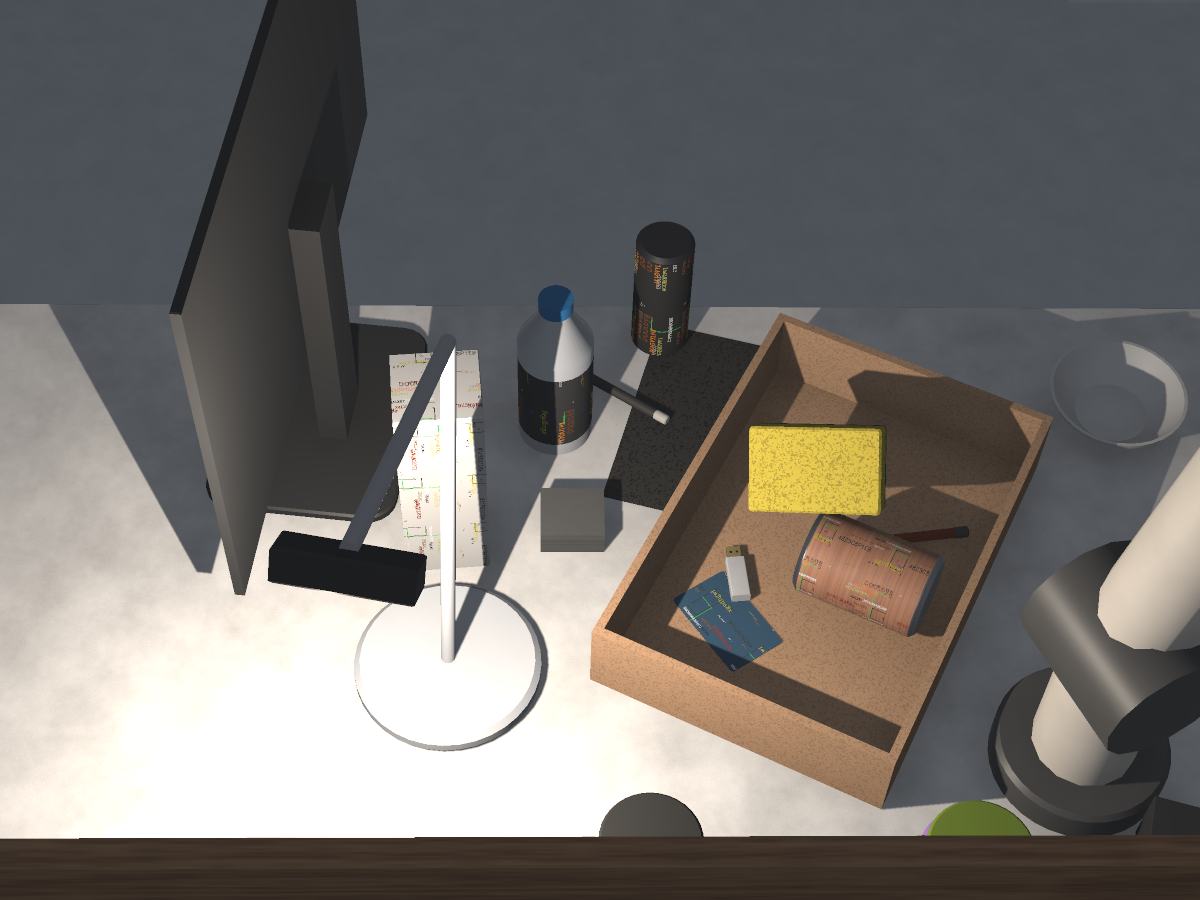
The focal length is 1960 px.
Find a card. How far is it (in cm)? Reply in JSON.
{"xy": [727, 622], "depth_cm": 165.5}
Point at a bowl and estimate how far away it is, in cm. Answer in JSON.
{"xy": [1118, 393], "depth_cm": 181.4}
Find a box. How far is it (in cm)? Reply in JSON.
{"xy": [426, 463], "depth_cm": 156.2}
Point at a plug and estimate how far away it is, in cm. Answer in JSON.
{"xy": [737, 574], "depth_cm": 167.3}
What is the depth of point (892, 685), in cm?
162.3
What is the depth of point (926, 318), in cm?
187.0
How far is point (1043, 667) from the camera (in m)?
1.640
